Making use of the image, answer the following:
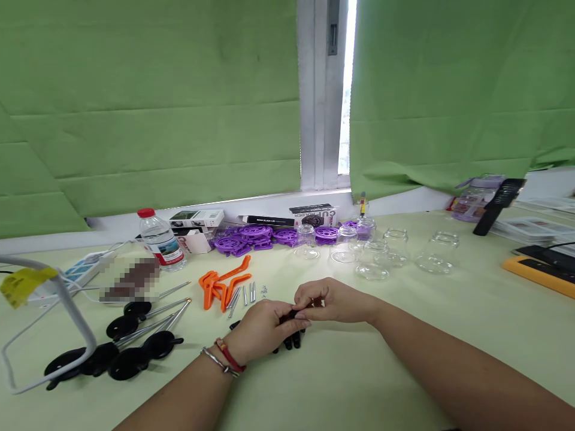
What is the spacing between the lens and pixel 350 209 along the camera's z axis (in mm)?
715

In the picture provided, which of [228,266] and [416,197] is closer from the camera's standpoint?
[228,266]

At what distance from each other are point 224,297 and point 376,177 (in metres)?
0.68

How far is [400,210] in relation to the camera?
79.2 cm

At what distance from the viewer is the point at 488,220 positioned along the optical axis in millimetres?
570

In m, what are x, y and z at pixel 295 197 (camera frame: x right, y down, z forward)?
(0.027, -0.084, 0.673)

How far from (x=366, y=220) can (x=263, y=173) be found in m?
0.42

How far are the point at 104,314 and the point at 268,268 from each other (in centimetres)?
34.8

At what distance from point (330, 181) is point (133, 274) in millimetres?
711

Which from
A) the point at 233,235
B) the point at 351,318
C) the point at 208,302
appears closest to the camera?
the point at 351,318

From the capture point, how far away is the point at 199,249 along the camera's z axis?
22.03 inches

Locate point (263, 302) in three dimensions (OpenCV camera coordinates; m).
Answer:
(-0.036, 0.174, 0.286)

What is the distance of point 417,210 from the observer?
0.81 m

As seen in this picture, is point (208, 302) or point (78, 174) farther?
point (78, 174)

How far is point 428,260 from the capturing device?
45.5cm

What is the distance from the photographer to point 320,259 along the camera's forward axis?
0.52m

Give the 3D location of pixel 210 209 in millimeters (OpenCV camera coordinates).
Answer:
(-257, -24, 621)

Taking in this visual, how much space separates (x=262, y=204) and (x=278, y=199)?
0.203 feet

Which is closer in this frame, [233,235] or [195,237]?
[195,237]

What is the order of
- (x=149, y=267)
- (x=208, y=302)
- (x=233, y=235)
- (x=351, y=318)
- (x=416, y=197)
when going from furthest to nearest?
(x=416, y=197), (x=233, y=235), (x=149, y=267), (x=208, y=302), (x=351, y=318)

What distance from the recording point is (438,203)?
0.80m

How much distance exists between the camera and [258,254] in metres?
0.56

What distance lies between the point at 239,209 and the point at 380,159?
53.9 centimetres
